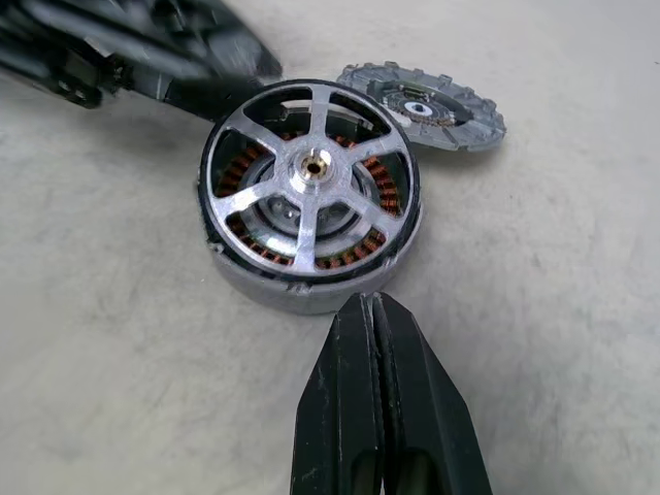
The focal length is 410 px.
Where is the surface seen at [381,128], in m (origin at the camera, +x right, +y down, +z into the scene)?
(0.021, -0.047, 0.161)

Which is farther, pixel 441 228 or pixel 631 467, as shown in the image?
pixel 441 228

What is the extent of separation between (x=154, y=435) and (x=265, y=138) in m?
0.100

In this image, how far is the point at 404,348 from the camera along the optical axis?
0.245 feet

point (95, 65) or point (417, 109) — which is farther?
point (417, 109)

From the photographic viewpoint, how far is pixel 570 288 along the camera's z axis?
0.552 ft

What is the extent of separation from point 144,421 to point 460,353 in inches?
4.07

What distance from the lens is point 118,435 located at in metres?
0.112

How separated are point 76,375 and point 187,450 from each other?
40mm

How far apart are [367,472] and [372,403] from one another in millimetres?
10

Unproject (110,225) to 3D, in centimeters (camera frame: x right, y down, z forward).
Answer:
(-8.0, -0.8, 15.1)

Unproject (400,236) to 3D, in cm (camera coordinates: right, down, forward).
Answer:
(2.5, -0.3, 14.1)

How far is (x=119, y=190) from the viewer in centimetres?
15.9

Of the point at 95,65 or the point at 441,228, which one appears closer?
the point at 95,65

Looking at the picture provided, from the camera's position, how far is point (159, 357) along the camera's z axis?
0.417ft

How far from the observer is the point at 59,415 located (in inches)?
4.44

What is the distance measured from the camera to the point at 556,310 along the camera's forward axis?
0.527 feet

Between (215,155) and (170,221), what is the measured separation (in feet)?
0.113

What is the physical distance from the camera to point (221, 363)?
129 mm

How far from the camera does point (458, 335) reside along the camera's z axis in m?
0.148

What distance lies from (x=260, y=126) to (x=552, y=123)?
0.586 ft
